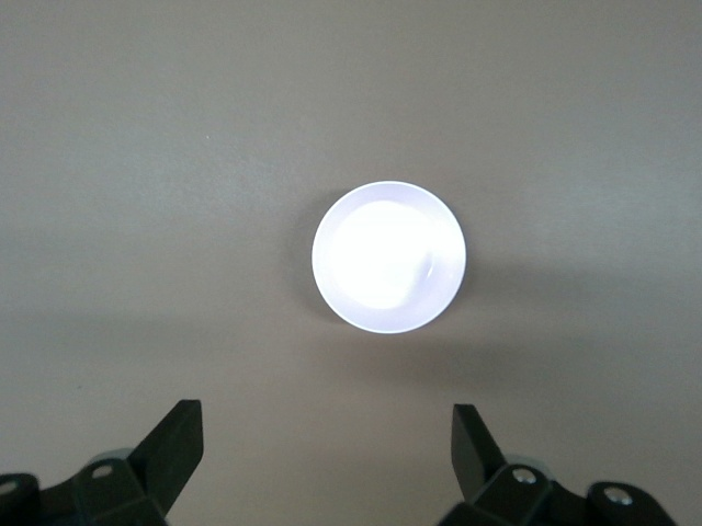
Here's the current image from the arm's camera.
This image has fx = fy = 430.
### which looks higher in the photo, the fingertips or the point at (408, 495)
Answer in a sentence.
The fingertips are higher in the photo.

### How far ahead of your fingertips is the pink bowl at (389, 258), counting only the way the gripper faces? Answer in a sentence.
Along the gripper's pointing direction, the pink bowl lies ahead of the fingertips by 218 millimetres.

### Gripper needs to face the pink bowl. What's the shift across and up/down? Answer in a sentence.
Relative to where the gripper currently aims, the pink bowl lies 41 millimetres right and 52 millimetres up.

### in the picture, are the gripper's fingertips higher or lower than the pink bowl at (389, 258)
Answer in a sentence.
In the picture, the gripper's fingertips appear lower than the pink bowl at (389, 258).

